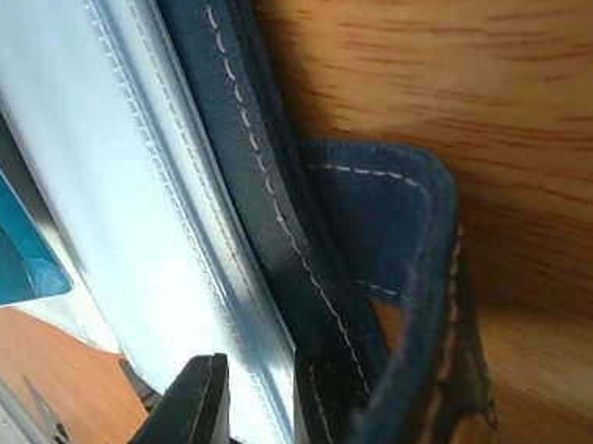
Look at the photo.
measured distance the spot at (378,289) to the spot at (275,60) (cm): 3.0
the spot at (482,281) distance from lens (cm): 6.8
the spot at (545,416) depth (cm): 7.3
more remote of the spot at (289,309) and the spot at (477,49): spot at (289,309)
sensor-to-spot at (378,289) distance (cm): 7.6
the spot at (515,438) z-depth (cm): 7.9
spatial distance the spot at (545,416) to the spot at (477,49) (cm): 4.3
